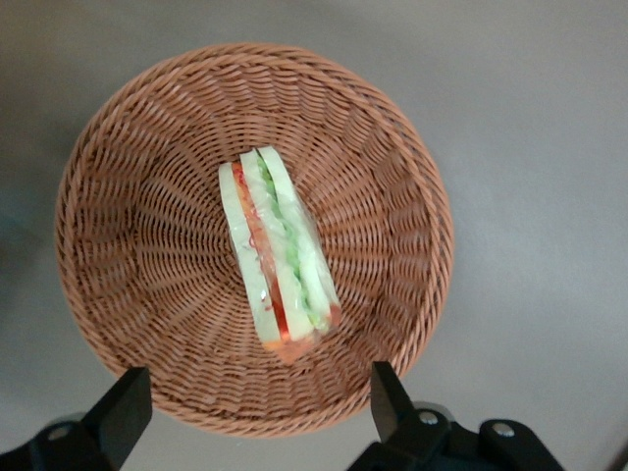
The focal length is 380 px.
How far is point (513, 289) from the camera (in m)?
0.331
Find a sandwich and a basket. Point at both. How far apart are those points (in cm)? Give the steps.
Sandwich: at (280, 255), depth ≈ 22.7 cm
Basket: at (129, 246), depth ≈ 32.1 cm
Gap in the image plane ≈ 13.7 cm
Depth gap = 32.1 − 22.7 = 9.4 cm
Distance = √(gap in the image plane² + depth gap²) = √(13.7² + 9.4²) = 16.6 cm
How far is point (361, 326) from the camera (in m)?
0.324
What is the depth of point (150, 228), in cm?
31.7
